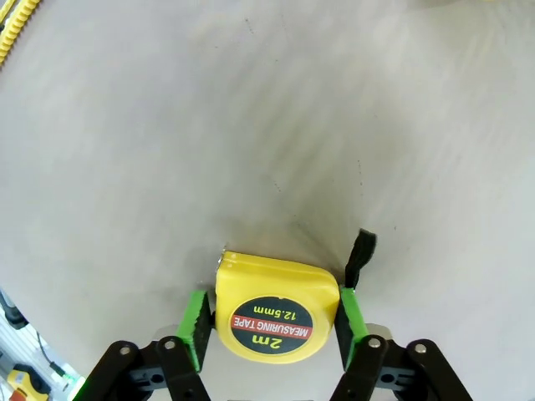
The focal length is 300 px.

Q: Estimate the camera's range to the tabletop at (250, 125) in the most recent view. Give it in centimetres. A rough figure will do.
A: 12cm.
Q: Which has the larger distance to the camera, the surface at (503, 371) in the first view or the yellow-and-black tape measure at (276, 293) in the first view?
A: The surface at (503, 371) in the first view.
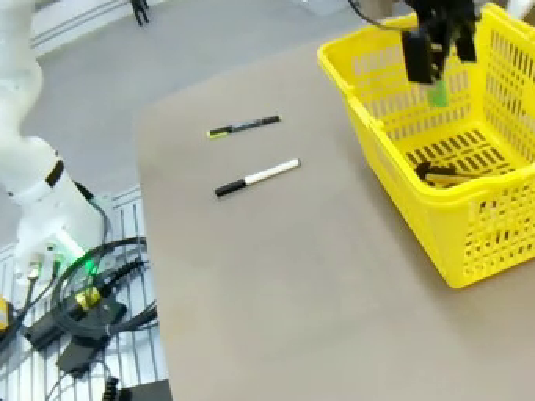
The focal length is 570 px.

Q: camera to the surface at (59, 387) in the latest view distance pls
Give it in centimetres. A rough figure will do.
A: 87cm.
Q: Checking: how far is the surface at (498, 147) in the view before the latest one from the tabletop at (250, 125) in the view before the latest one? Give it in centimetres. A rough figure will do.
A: 13cm.
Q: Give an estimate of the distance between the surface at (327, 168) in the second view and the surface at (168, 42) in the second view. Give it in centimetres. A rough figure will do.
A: 309cm.
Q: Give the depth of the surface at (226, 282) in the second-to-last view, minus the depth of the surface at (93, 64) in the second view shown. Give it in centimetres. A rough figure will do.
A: -368cm.
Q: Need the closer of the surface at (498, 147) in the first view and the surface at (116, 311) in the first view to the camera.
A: The surface at (498, 147) in the first view.
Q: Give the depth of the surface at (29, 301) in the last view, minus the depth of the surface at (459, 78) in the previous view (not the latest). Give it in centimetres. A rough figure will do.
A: 89cm.
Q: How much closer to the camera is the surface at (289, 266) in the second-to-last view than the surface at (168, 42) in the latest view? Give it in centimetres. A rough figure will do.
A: 353cm.
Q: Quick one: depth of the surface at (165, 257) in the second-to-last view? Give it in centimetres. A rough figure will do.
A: 15cm.
